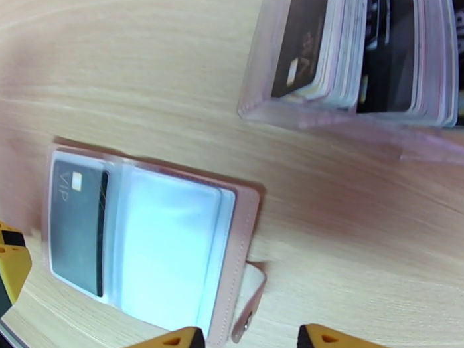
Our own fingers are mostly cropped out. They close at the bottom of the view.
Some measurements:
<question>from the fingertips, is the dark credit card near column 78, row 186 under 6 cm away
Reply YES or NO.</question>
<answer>NO</answer>
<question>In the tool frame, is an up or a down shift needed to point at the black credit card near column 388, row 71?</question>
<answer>It's up in the gripper's frame.</answer>
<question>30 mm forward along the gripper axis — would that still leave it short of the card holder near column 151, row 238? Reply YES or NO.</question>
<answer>YES</answer>
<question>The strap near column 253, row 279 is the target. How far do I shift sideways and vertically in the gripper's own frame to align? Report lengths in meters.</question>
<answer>Aligning the claw with the strap near column 253, row 279 in gripper coordinates takes 0.002 m right and 0.027 m down.</answer>
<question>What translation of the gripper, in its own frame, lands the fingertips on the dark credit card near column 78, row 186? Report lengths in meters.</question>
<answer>You'd move 0.110 m left, 0.021 m up and 0.084 m forward.</answer>
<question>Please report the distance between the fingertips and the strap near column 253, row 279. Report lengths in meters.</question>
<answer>About 0.065 m straight-line.</answer>
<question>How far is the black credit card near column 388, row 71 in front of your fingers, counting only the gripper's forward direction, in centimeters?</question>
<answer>That'd be 3.0 cm.</answer>
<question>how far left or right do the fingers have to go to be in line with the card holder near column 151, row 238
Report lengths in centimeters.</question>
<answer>6.0 cm left, roughly.</answer>
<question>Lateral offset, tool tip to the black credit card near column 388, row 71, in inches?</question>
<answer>Best guess: 1.8 in right.</answer>
